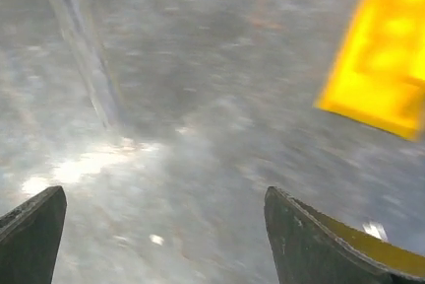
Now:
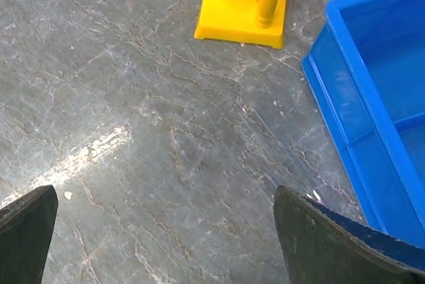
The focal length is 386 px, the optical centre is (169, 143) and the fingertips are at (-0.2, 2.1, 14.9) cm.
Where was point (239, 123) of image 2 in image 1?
[347, 211]
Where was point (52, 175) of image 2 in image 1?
[146, 213]
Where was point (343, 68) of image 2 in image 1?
out of view
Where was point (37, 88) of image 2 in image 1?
[148, 122]
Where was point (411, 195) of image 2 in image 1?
out of view
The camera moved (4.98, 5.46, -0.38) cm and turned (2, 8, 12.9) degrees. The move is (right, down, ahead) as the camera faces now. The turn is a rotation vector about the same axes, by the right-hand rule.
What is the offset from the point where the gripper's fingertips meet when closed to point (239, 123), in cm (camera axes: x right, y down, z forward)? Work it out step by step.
In image 1: (347, 211)
Lens distortion: small
Without the rotation = (347, 211) rotated by (-2, -8, -12.9) degrees = (298, 187)
Parallax in y = 187 - 123 = 64 px
Pixels from centre = 187 - 143 = 44 px
Depth = (focal length * move down - pixels from centre * move ahead) / parallax = (386 * 5.46 - 44 * (-0.38)) / 64 = (2107.56 - (-16.72)) / 64 = 2124.28 / 64 = 33.2 cm
Right of the camera = (x - centre x) * depth / focal length = (239 - 169) * 33.2 / 386 = 6.0 cm
Down from the camera = (y - centre y) * depth / focal length = (123 - 143) * 33.2 / 386 = -1.7 cm
Offset = (right, down, depth) - fingertips = (6.0, -1.7, 33.2) - (-0.2, 2.1, 14.9) = (6.2, -3.8, 18.3) cm
Is that point where the fingertips would close? no
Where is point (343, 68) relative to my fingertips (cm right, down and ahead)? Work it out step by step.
In image 1: out of view, so can't triangulate
Depth ≈ 26.7 cm
Right of the camera ≈ 12.2 cm
Down from the camera ≈ -5.2 cm
Offset = (right, down, depth) - fingertips = (12.2, -5.2, 26.7) - (-0.2, 2.1, 14.9) = (12.4, -7.3, 11.8) cm
Is that point where the fingertips would close? no
